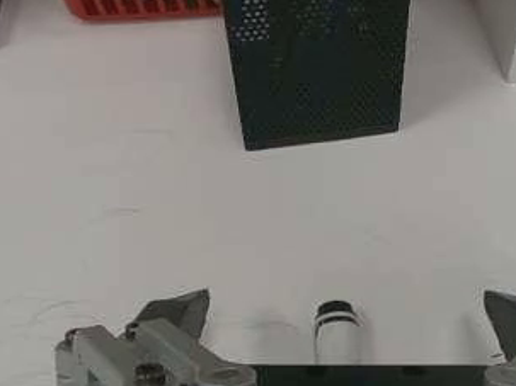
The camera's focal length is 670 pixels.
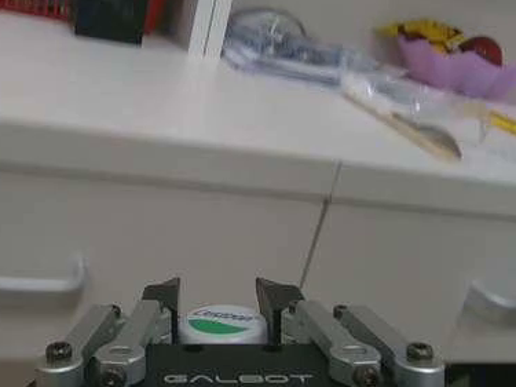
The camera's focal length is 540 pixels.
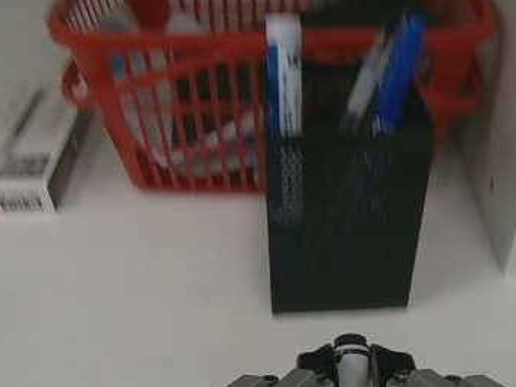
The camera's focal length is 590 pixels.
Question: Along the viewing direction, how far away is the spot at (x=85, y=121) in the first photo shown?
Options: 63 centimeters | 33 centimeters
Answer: 33 centimeters

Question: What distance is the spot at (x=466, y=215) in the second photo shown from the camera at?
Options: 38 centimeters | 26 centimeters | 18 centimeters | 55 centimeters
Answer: 38 centimeters

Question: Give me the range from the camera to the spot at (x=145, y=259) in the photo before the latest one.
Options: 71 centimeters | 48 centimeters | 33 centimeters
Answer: 33 centimeters

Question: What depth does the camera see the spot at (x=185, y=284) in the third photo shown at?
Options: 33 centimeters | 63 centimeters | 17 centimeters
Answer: 33 centimeters

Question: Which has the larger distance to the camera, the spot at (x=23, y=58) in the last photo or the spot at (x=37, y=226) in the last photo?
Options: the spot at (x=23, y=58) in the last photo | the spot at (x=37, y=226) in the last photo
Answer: the spot at (x=23, y=58) in the last photo

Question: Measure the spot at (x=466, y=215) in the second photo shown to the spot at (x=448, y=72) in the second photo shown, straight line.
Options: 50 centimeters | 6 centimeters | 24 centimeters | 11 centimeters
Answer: 50 centimeters

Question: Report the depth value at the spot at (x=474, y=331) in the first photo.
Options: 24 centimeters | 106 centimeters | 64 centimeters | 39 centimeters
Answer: 24 centimeters

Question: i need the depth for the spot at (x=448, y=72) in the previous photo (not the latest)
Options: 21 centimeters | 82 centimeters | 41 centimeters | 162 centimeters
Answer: 82 centimeters

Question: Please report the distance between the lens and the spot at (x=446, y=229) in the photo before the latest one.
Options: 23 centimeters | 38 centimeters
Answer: 38 centimeters

